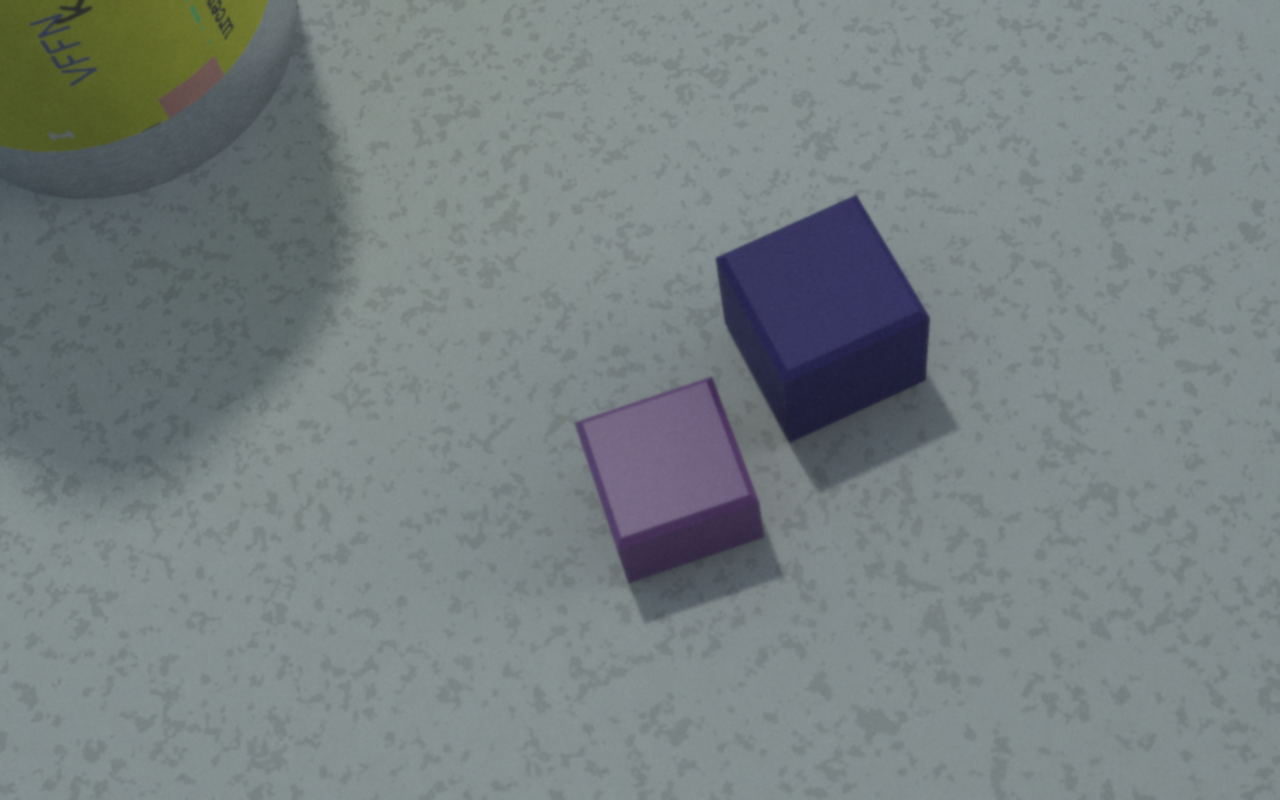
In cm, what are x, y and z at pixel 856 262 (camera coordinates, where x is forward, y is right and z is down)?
(27.3, 3.2, -2.0)

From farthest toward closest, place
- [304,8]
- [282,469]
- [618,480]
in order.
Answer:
1. [304,8]
2. [282,469]
3. [618,480]

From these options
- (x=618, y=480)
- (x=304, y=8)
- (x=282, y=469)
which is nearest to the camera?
(x=618, y=480)

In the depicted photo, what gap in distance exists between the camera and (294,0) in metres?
0.333

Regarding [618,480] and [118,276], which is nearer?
[618,480]

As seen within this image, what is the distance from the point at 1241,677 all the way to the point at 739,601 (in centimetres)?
7.2

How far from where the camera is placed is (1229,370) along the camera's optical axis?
11.22 inches

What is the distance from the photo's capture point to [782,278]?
0.897 ft

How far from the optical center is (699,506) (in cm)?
26.7

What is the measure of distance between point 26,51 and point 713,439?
0.119 m

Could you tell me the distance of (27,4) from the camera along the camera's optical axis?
0.899ft

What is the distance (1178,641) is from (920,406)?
0.052 m

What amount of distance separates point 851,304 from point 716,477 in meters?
0.032

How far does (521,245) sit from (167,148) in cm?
6.2

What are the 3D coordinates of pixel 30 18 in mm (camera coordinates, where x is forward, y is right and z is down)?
(277, -90, -56)

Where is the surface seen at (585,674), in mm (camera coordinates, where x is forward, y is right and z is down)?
(275, -8, 40)

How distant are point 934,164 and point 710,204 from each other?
0.037 meters

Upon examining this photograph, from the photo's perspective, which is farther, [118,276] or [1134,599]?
[118,276]

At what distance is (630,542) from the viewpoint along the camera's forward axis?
267 millimetres

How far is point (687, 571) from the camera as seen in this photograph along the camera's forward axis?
11.04 inches

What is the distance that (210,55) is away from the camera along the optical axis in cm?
30.4

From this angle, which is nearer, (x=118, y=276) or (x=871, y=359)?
(x=871, y=359)

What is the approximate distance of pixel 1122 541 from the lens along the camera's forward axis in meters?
0.275
